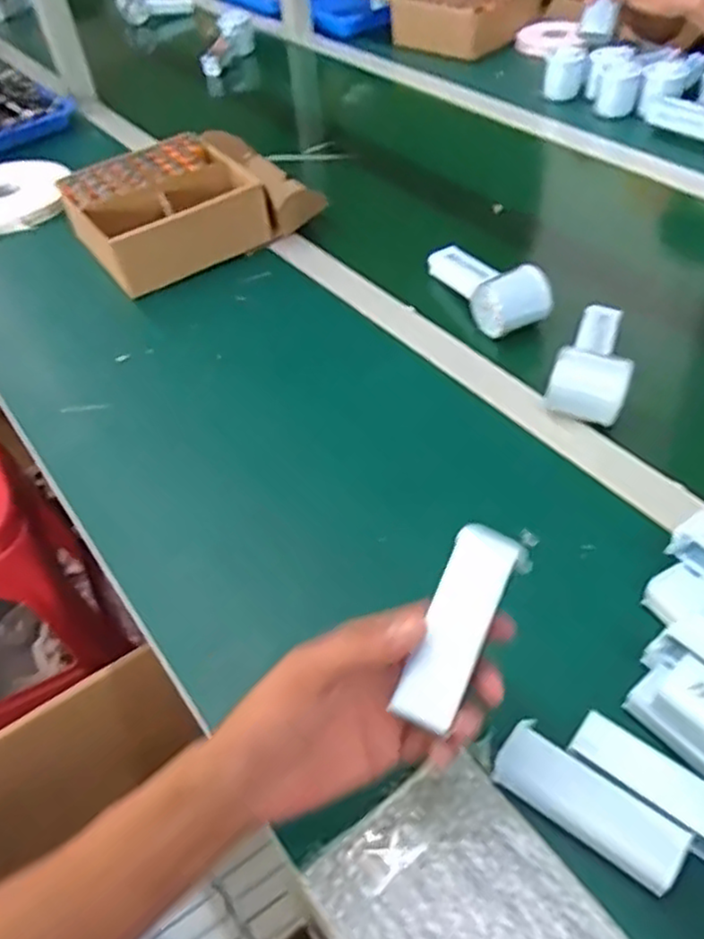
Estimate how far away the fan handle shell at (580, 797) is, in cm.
39.2
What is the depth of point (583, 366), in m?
0.600
